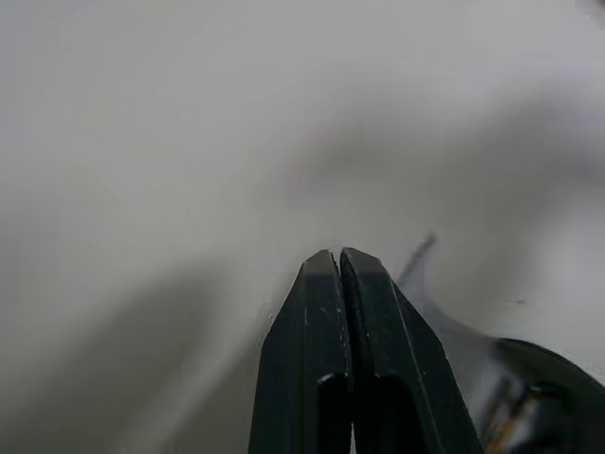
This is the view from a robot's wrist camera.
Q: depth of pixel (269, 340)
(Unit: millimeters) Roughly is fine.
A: That's 66 mm.
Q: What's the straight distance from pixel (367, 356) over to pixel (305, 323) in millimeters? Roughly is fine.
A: It's about 12 mm.
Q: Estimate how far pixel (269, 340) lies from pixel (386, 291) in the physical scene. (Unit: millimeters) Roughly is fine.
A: Roughly 24 mm.
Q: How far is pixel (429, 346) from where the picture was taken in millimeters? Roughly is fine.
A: I'd say 63 mm.
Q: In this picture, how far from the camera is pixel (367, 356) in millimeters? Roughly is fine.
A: Somewhere near 60 mm.
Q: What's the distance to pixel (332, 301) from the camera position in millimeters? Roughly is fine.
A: Around 70 mm.
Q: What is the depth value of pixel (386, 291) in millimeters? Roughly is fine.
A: Somewhere near 71 mm.
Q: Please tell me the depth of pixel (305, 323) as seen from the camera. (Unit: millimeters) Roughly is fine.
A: 65 mm, roughly.
